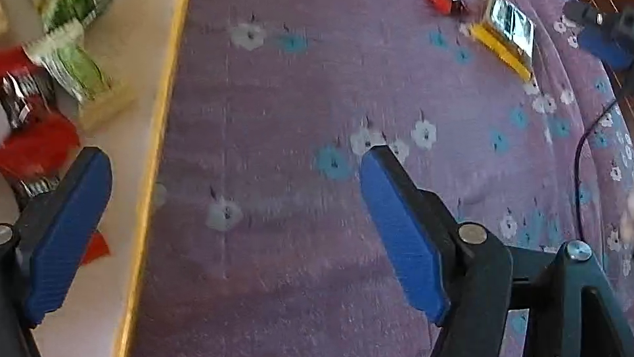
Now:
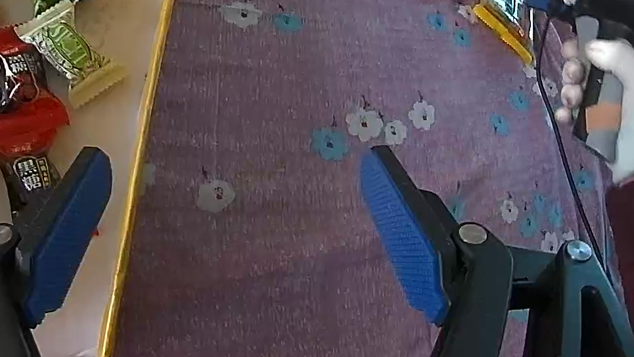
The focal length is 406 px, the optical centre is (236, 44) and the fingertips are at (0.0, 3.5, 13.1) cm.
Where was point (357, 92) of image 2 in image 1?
[361, 112]
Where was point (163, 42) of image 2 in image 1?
[172, 63]
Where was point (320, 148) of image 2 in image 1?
[325, 168]
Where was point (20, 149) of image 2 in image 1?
[32, 171]
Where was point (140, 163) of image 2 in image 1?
[153, 185]
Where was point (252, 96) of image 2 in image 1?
[259, 117]
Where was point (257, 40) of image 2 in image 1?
[263, 61]
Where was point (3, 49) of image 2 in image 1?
[13, 69]
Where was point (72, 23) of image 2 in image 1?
[82, 45]
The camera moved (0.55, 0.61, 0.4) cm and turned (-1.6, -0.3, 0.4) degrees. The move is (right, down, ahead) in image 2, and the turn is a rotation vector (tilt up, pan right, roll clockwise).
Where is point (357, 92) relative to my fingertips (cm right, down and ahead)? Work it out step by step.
Same point in image 1: (361, 112)
Lens distortion: small
Without the rotation = (361, 112) rotated by (1.6, 0.3, -0.4) degrees = (363, 100)
Disparity in y = 100 - 92 = 8 px, too small to triangulate
Depth by eye ~ 25.0 cm
Right of the camera ~ 7.8 cm
Down from the camera ~ 3.1 cm
Offset = (right, down, depth) - fingertips = (7.8, 3.1, 25.0) - (0.0, 3.5, 13.1) = (7.8, -0.4, 11.9) cm
Between the fingers? no
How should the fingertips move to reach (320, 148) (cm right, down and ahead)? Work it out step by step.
Same point in image 1: (325, 168)
Lens distortion: small
Without the rotation = (325, 168) rotated by (1.6, 0.3, -0.4) degrees = (327, 155)
Disparity in x = 327 - 320 = 7 px, too small to triangulate
Depth by eye ~ 21.8 cm
Right of the camera ~ 4.7 cm
Down from the camera ~ 5.8 cm
Offset = (right, down, depth) - fingertips = (4.7, 5.8, 21.8) - (0.0, 3.5, 13.1) = (4.7, 2.3, 8.7) cm
Between the fingers? no
